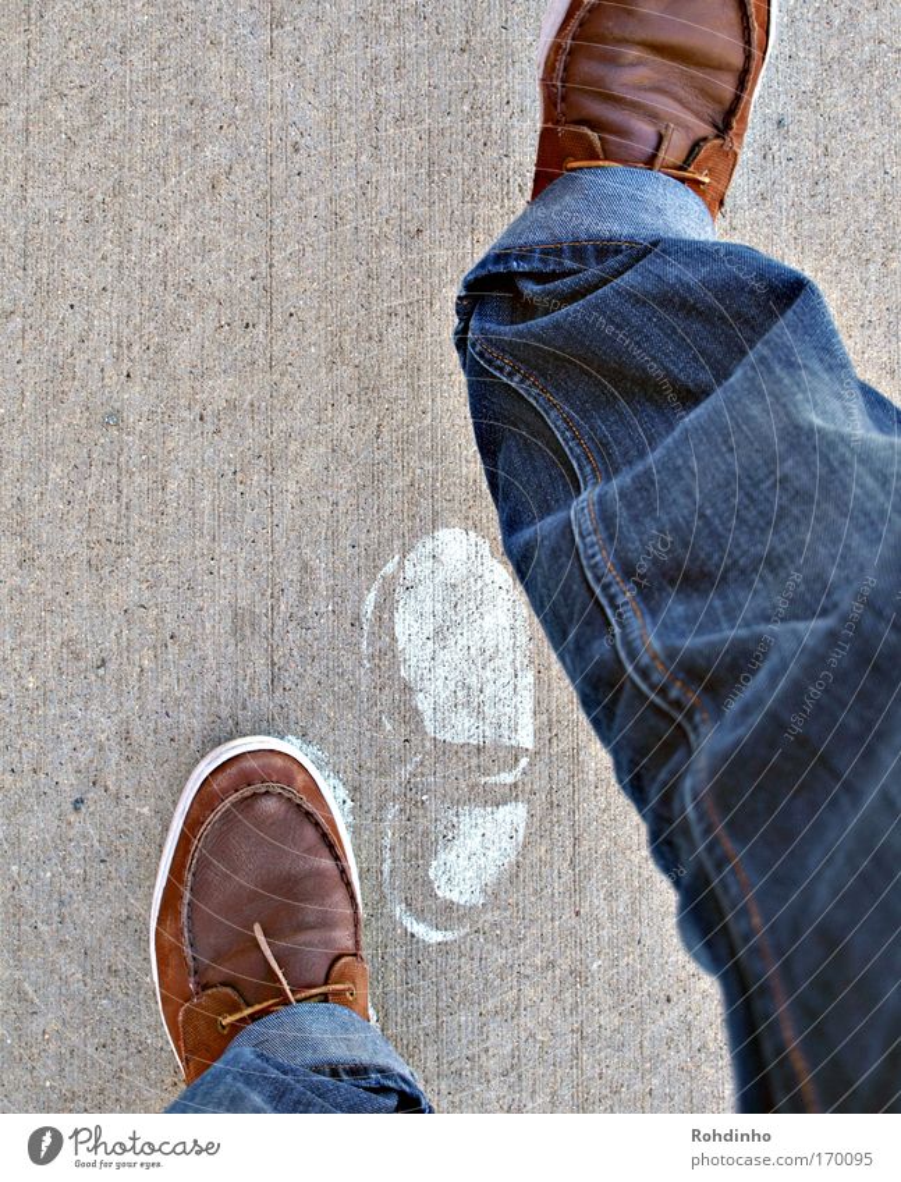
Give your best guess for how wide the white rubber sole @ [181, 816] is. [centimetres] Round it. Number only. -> 12
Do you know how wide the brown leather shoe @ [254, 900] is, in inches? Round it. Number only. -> 4
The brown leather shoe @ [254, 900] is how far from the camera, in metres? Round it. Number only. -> 0.87
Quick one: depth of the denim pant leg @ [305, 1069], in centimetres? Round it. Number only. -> 82
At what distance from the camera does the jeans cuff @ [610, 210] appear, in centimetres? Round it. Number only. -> 79
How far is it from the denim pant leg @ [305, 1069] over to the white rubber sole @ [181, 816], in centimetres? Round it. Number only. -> 15
